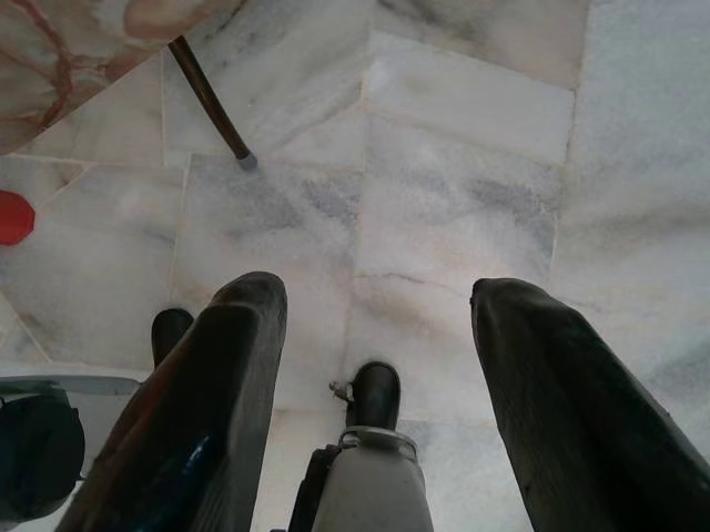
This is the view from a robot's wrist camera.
<question>What's the straight distance from the marble floor at <466, 200> over to the point at <479, 182>? (in cm) Digits only.</question>
<answer>3.3</answer>
<question>What's the range from the camera to the point at <340, 235>? (in cm) Digits only.</question>
<answer>67.0</answer>
<question>What's the distance from my viewpoint to the marble floor at <466, 200>? (in cm) Digits only.</question>
<answer>66.4</answer>
<question>Need depth of the point at <487, 500> from the camera. (in cm) Digits only.</question>
<answer>64.0</answer>
<question>i need the depth for the point at <663, 368>
(in cm) Digits only.</question>
<answer>64.3</answer>
